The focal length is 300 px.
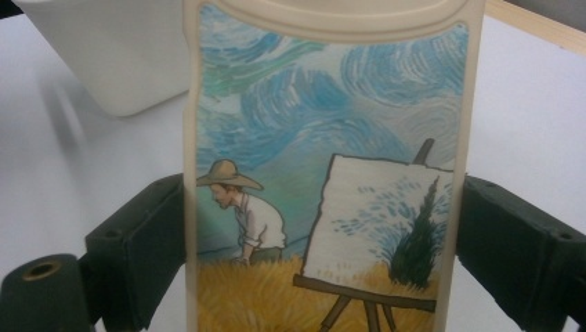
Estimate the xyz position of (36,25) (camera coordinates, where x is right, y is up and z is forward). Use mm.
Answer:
(-149, 81, 174)

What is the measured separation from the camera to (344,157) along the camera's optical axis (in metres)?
0.07

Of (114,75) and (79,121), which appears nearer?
(114,75)

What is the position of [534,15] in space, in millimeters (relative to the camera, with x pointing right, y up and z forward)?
(295, 183, 364)

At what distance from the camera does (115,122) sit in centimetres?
23.8

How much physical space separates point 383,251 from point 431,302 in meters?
0.02

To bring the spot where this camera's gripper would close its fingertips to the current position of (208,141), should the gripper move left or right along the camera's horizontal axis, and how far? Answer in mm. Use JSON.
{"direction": "left", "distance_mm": 29}

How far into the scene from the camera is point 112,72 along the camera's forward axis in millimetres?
204

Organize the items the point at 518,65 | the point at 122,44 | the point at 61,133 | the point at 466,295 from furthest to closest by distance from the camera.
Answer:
the point at 518,65, the point at 61,133, the point at 122,44, the point at 466,295

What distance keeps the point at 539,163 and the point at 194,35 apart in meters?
0.24

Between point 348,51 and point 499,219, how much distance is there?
50 millimetres

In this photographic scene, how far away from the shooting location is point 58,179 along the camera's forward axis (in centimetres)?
20.7

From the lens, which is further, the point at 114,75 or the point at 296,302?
the point at 114,75

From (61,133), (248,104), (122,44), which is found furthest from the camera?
(61,133)

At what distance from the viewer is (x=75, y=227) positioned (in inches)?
7.32

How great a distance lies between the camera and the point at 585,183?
0.658 ft

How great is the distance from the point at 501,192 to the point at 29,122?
31.3 cm

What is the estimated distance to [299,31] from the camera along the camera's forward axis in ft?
0.22

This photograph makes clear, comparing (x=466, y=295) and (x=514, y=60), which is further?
(x=514, y=60)

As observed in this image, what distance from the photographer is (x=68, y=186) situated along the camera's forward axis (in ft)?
0.67

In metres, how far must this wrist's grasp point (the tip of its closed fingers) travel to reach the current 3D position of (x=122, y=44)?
0.17

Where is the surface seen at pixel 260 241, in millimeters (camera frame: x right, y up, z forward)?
(-8, -19, 74)

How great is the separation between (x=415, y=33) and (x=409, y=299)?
0.07 meters

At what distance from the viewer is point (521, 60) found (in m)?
0.28

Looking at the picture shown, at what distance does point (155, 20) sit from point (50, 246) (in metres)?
0.16

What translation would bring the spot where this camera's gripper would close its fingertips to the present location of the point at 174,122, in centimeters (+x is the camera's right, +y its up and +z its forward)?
(-10.2, 4.1, 12.5)

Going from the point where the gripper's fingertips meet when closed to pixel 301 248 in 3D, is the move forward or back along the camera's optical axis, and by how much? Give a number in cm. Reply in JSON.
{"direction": "back", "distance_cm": 3.8}
